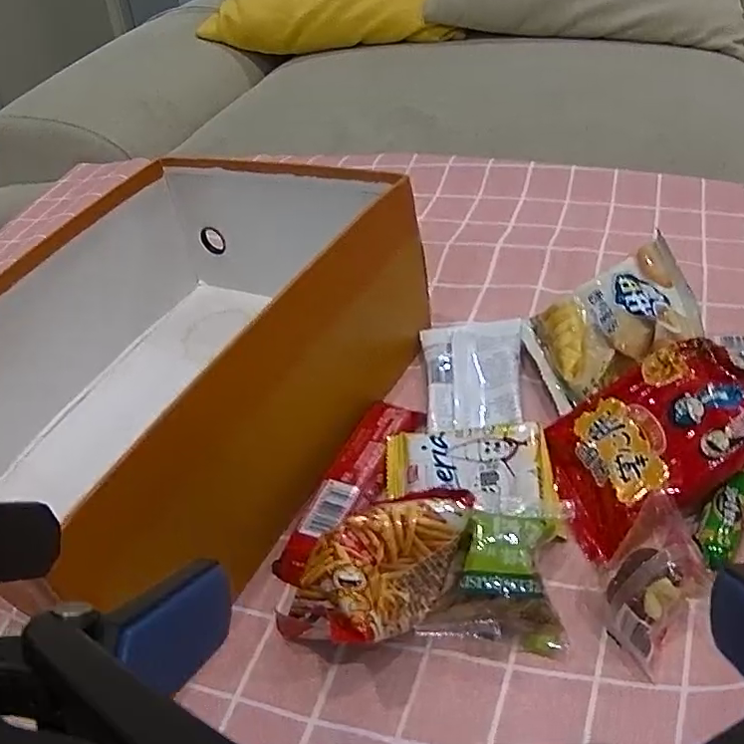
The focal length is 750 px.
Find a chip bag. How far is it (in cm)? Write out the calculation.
Position in the image: (581, 343)
Opposite edges: (536, 365), (685, 281)
Size in the image = sqrt((685 - 536)^2 + (365 - 281)^2) = 171 px
Actual size ≈ 10.0 cm
Distance from the camera = focal length * actual size / size in the image = 750 * 10.0 / 171 = 43.9 cm
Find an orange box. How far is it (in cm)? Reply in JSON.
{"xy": [94, 418], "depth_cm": 45.0}
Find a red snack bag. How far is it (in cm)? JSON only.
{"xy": [685, 418], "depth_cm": 35.4}
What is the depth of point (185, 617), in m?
0.11
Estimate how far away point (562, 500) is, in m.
0.37
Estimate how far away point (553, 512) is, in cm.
35.7
